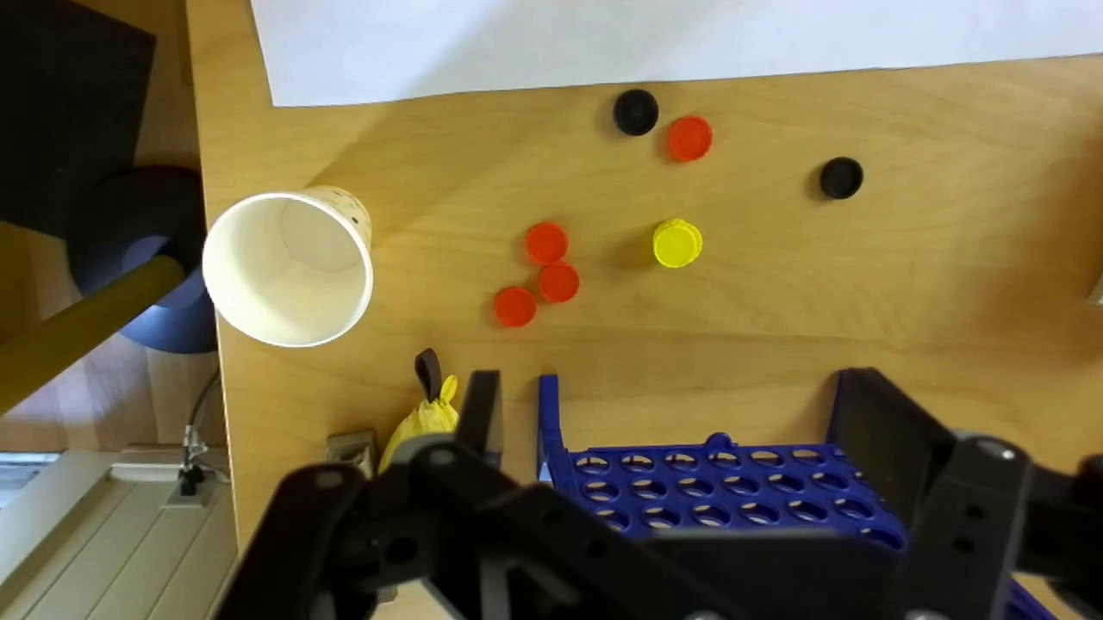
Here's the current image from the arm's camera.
how wide is the black chip at 637,114, more than 80 millimetres? Answer: No
Estimate how far the white paper cup at 289,269 lies from the orange chip at 514,307 in the physical scene. Give it in millimetres. Number only. Answer: 162
